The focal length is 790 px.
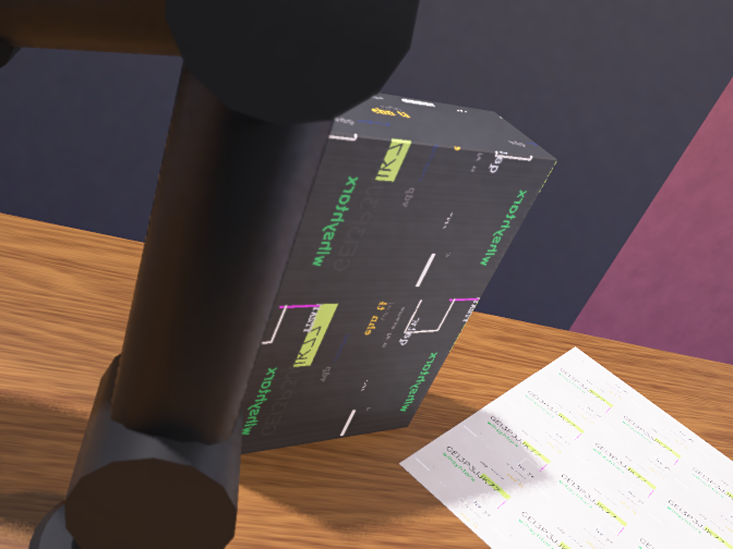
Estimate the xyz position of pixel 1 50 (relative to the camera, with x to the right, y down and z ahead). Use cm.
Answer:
(-13.8, -8.5, 29.4)

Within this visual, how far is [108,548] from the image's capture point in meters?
0.296

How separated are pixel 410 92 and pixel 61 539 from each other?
0.702 m

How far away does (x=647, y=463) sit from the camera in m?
0.639

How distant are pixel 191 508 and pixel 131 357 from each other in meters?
0.061

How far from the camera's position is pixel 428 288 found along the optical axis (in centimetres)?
46.8

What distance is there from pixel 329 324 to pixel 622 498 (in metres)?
0.287

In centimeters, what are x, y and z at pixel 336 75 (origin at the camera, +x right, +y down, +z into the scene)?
(-0.8, -5.2, 20.7)

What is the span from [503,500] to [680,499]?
0.169 m

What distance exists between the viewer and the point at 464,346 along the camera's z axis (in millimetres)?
679

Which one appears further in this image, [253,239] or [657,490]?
[657,490]

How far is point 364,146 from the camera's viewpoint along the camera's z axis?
1.221 feet

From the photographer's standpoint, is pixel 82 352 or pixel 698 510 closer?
pixel 82 352

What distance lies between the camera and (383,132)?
15.07 inches

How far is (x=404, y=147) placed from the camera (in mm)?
386

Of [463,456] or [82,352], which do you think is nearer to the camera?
[82,352]

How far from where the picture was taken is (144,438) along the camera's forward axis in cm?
28.1
